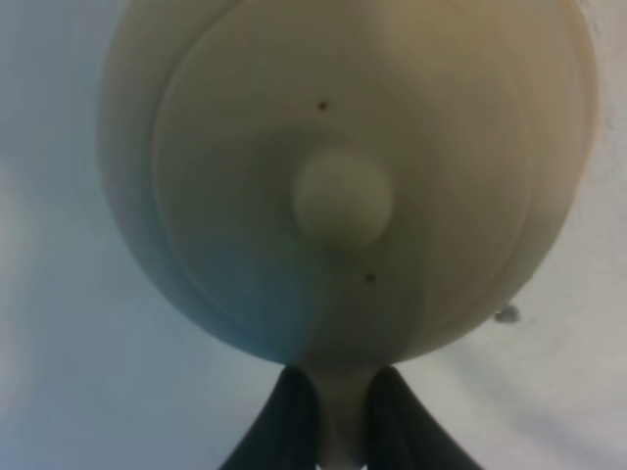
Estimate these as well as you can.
distance camera to pixel column 88, row 253:
19 cm
more distant: pixel column 118, row 410 or pixel column 263, row 448:
pixel column 118, row 410
Euclidean distance pixel column 101, row 249 to pixel column 138, row 401:
5 cm
Distance (pixel column 118, row 410, pixel column 539, row 451):
14 cm
real distance pixel column 263, row 448 to pixel column 487, row 377:
13 cm
pixel column 487, row 377 depth:
20 cm
